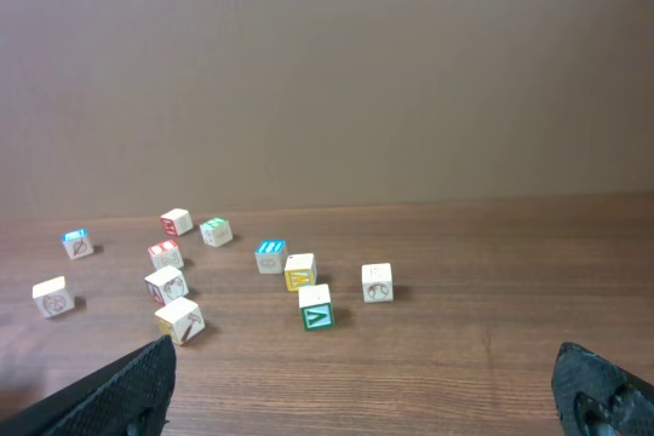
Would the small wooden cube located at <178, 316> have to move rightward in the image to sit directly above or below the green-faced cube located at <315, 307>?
yes
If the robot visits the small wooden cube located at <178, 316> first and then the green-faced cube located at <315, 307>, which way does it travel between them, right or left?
right
